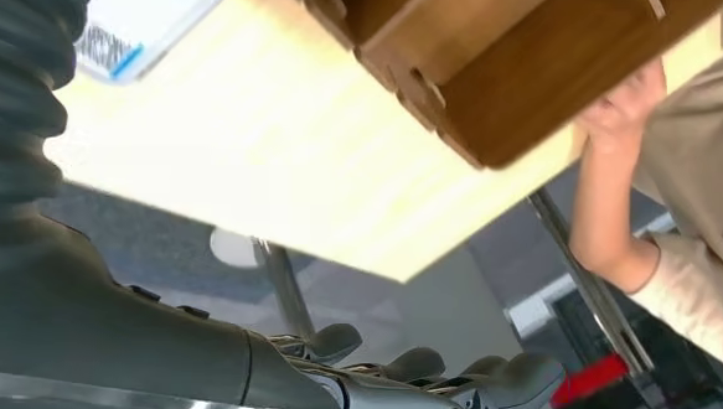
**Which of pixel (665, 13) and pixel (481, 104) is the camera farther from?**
pixel (481, 104)

